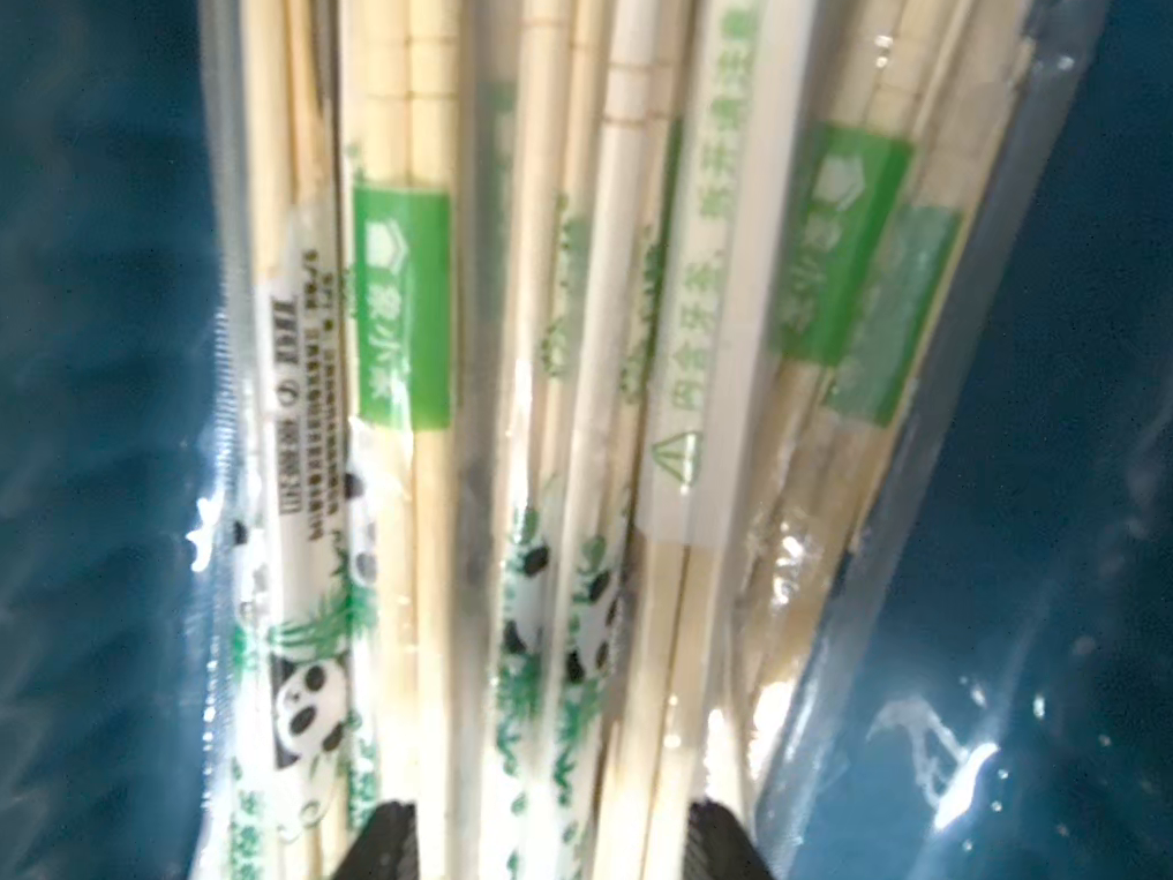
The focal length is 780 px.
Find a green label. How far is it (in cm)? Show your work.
Pixel: (404, 220)
Endpoints: (403, 188), (403, 427)
Span in pixels = 427 - 188 = 239 px
True span ≈ 2.7 cm
Distance from the camera = focal length * true span / span in pixels = 780 * 2.7 / 239 = 8.8 cm
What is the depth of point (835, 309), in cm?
9.8
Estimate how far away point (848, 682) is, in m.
0.119
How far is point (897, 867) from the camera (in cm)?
12.5
